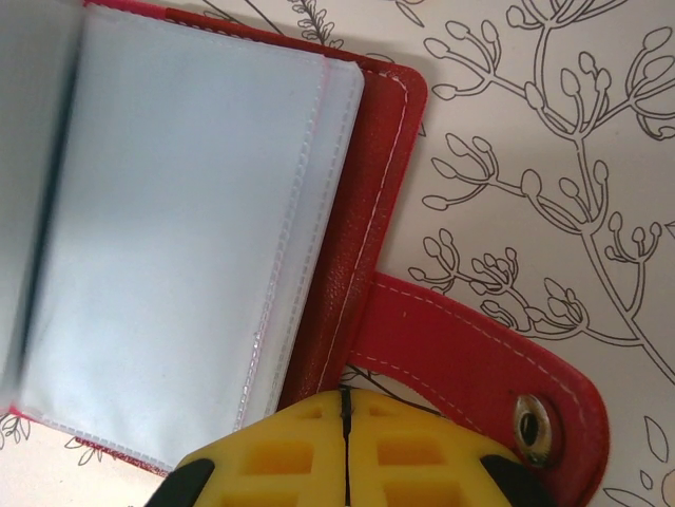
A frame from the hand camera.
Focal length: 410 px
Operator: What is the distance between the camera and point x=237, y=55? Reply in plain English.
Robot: Around 8.0 cm.
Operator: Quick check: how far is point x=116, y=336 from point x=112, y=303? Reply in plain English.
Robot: Close to 0.7 cm.
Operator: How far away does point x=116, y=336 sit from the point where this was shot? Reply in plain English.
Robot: Around 8.8 cm.
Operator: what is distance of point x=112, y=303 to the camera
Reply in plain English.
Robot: 8.8 cm, roughly.
